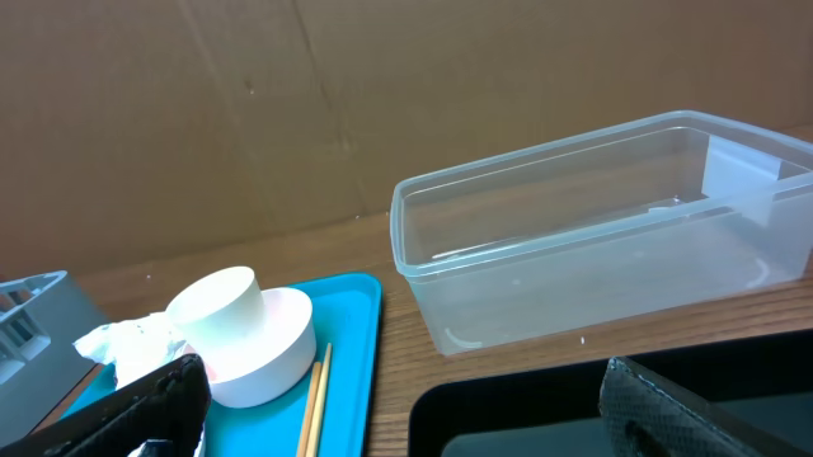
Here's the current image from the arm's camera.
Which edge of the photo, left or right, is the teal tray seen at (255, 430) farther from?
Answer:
right
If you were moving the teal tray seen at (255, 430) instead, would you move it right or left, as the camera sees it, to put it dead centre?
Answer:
right
